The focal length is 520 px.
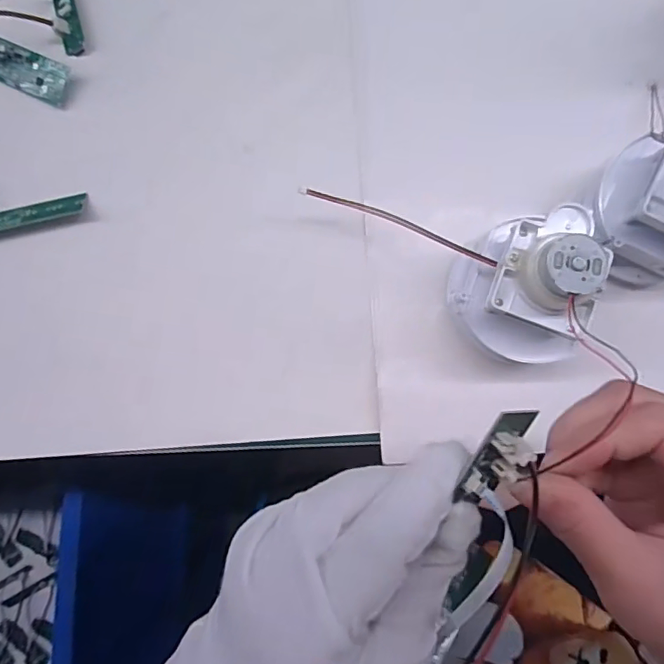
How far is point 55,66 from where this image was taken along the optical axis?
29.7cm

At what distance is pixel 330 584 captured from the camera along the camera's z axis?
5.76 inches

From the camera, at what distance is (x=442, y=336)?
0.280 m

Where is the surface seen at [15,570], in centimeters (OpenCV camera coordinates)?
(-43.5, 32.8, 76.1)

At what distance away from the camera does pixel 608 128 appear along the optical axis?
0.283 meters

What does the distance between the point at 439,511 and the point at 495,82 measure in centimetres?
25.5

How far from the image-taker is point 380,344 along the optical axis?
0.915 ft

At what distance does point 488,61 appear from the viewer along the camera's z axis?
0.299 metres

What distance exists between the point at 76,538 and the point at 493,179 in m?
0.445

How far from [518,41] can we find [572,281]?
0.181 metres

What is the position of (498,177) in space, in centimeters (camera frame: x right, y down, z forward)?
(9.8, -9.0, 29.4)

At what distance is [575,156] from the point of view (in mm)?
286

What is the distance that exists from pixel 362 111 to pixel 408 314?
0.389 ft

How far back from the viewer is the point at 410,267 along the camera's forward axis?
0.283 m

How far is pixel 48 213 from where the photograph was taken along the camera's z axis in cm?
29.1

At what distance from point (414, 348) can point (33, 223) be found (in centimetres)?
21.7

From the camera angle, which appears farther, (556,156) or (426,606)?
(556,156)

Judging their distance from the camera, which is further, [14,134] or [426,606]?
[14,134]

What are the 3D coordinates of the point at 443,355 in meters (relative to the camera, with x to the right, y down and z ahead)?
(0.061, 0.012, 0.278)

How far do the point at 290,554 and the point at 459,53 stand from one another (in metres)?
0.286
